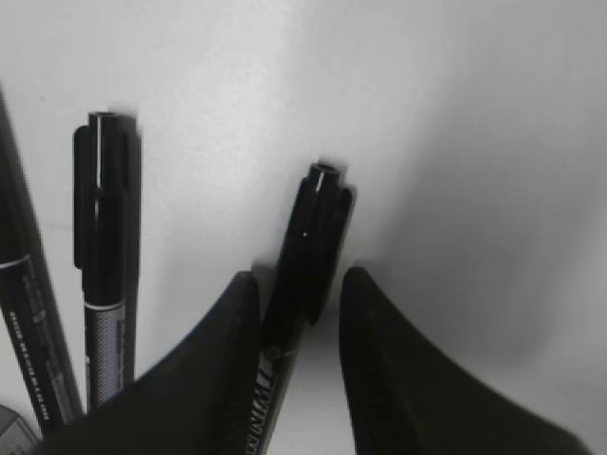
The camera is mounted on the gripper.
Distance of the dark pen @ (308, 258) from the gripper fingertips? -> 2.3 cm
